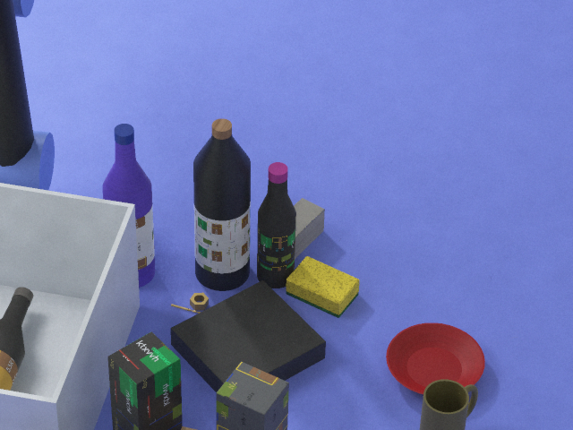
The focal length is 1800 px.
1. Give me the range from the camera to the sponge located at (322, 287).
~9.3 feet
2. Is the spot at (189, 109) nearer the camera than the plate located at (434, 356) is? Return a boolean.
false
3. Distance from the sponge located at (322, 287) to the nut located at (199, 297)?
~0.6 feet
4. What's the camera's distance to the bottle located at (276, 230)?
~9.1 feet
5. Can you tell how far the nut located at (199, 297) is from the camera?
~9.3 feet
